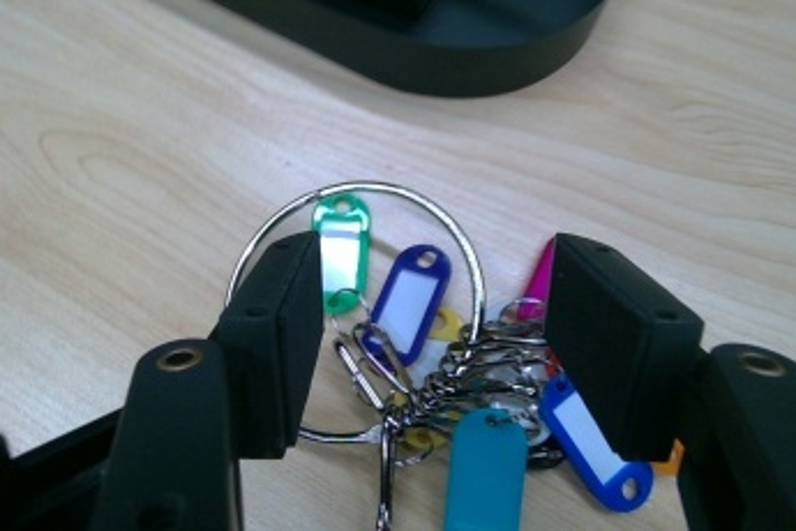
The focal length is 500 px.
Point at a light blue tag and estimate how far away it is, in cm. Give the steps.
Pixel: (487, 458)
Opposite edges: (451, 467), (525, 474)
Apparent size = sqrt((525 - 451)**2 + (474 - 467)**2) = 74 px
True size ~ 2.1 cm
Depth = focal length * true size / apparent size = 500 * 2.1 / 74 = 14.2 cm
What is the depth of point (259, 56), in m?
0.219
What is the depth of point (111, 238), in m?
0.185
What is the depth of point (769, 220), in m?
0.199
